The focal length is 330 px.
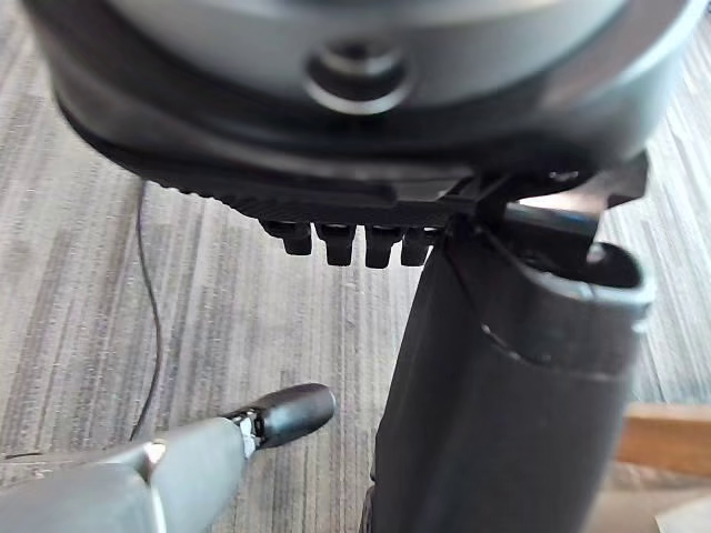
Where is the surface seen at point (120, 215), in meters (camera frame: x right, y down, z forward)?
(-0.397, -0.109, 0.524)

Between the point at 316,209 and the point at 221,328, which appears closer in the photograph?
the point at 316,209

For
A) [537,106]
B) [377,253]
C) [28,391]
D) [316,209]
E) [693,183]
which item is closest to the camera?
[537,106]

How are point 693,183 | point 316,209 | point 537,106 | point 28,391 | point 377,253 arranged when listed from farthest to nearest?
point 693,183 > point 28,391 > point 377,253 > point 316,209 > point 537,106

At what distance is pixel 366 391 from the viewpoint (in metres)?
0.56

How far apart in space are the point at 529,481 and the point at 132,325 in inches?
23.01

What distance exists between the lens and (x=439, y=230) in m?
0.08

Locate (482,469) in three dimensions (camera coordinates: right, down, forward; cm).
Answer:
(1.8, 2.9, 5.2)

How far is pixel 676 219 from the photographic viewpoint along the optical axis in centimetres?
92.7

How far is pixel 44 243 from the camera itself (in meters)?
0.49

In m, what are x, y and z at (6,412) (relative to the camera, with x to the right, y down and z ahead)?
(-0.488, 0.171, 0.430)

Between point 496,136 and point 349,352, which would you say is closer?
point 496,136

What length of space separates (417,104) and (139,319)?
578 millimetres

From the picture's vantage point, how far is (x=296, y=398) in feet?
1.54

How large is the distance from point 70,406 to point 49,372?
2.24 inches

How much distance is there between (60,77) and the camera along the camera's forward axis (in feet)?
0.15

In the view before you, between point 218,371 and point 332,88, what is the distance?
539 mm

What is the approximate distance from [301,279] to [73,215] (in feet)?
1.18

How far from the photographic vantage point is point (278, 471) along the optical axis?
0.50 meters

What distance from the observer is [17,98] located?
0.53 metres

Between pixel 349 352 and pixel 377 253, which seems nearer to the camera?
pixel 377 253

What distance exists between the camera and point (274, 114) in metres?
0.05

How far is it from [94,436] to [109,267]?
0.797ft
